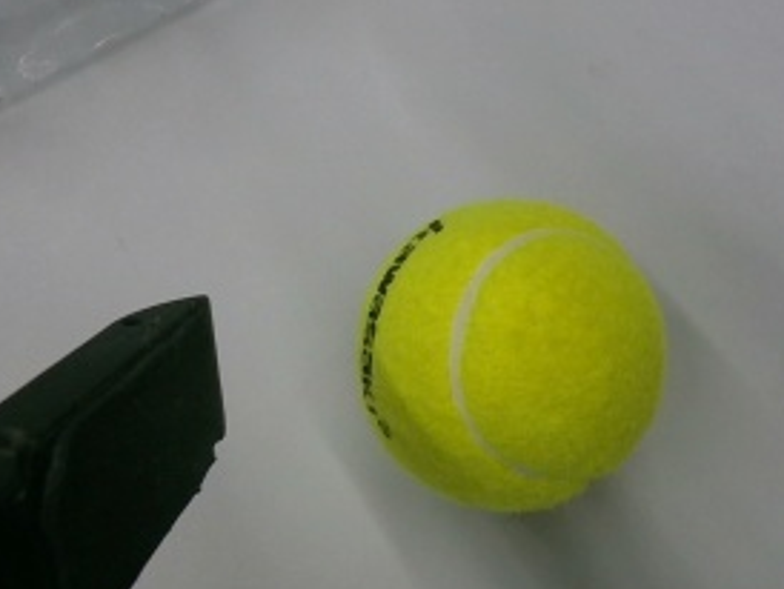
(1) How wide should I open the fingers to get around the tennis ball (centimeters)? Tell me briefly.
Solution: 5.8 centimeters
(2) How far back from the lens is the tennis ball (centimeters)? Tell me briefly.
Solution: Somewhere near 10.7 centimeters.
